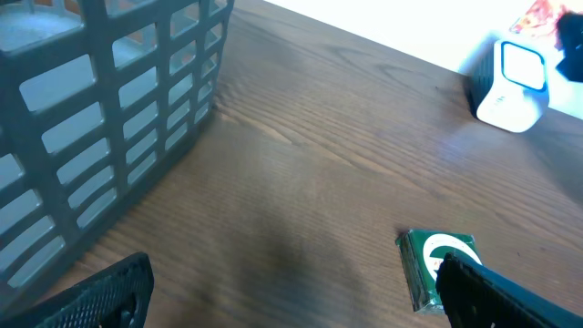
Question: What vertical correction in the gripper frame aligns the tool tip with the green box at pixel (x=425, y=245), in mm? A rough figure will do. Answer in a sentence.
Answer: Go 97 millimeters down.

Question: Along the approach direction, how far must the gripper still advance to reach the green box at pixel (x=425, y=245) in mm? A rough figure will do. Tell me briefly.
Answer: Around 121 millimeters to go.

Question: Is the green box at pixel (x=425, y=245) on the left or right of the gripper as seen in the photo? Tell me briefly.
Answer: Right, judging by the image.

